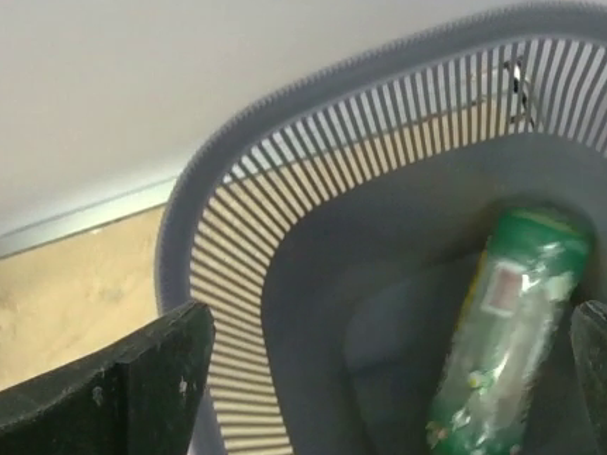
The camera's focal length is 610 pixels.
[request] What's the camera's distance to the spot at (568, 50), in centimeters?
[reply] 26.7 cm
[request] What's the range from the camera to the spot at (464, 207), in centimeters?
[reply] 41.5 cm
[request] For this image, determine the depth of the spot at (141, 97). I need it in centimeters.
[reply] 50.2 cm
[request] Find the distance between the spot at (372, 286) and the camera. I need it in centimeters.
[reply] 50.0 cm
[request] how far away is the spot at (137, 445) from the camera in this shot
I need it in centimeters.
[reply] 11.2 cm
